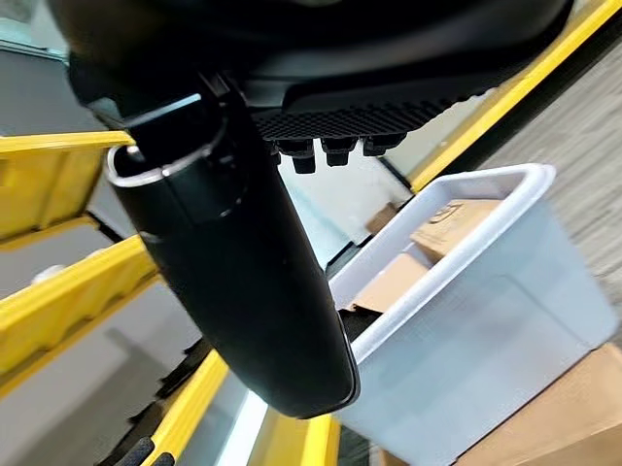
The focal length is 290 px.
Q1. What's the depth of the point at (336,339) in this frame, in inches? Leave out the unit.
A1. 3

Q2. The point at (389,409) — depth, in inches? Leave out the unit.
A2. 17

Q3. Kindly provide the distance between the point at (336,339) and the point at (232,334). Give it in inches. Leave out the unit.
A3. 1

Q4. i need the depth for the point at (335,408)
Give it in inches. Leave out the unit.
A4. 4

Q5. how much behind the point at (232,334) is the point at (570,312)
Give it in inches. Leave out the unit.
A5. 13

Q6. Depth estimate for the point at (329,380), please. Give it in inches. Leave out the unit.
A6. 3

